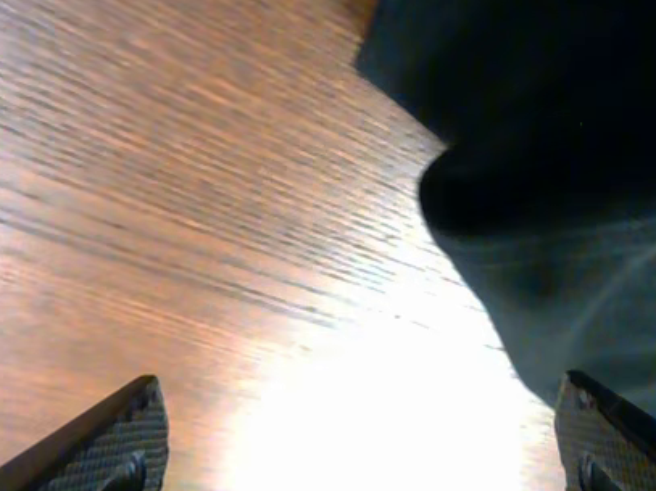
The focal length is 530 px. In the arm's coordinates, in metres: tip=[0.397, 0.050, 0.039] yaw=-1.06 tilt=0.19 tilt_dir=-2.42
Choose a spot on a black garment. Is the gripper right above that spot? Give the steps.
Black garment: at (634, 70)
Where the gripper would land: (355, 234)
Offset right in the picture: about 0.049 m
Offset up in the picture: about 0.049 m
Picture right, in the arm's axes = (cos(yaw), sin(yaw)) = (cos(-1.06), sin(-1.06)) = (0.489, -0.872)
Picture up, in the arm's axes = (-sin(yaw), cos(yaw)) = (0.872, 0.489)
Move = offset right * picture right + offset up * picture up = 0.049 * (0.489, -0.872) + 0.049 * (0.872, 0.489) = (0.067, -0.019) m
Goal = tip + move = (0.397, 0.050) + (0.067, -0.019) = (0.464, 0.031) m
Length of the move = sqrt(0.067^2 + (-0.019)^2) = 0.070 m
Lined up (within 0.02 m)? 0.070 >= 0.02, so no
